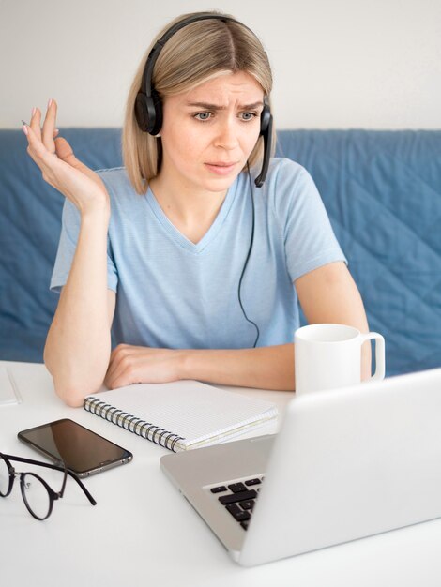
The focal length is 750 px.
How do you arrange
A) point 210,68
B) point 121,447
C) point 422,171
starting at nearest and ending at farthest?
point 121,447, point 210,68, point 422,171

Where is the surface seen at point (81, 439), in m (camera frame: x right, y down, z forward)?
(-0.17, 0.17, 0.90)

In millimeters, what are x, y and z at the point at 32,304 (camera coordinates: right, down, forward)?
(-542, 31, 2166)

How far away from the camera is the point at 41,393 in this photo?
3.61ft

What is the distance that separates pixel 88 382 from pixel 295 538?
528 mm

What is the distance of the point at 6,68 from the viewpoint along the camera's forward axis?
94.0 inches

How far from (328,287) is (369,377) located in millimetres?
210

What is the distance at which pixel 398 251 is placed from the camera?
2072mm

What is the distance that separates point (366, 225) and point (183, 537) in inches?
60.0

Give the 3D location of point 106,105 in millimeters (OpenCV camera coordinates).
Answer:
(-358, -591, 2365)

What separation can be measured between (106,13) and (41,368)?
1466 mm

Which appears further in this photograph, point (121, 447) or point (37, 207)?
point (37, 207)

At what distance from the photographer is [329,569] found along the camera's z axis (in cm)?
62

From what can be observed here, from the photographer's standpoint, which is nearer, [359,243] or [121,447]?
[121,447]

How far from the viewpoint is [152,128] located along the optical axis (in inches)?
50.5

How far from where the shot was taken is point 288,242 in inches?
53.7

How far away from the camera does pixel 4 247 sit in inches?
85.0

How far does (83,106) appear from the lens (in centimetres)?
238

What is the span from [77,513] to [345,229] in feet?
4.91

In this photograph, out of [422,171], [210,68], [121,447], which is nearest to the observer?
[121,447]

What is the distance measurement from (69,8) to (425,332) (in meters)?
1.44

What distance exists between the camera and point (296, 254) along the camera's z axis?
1343 mm

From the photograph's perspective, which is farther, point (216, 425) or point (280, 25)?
point (280, 25)
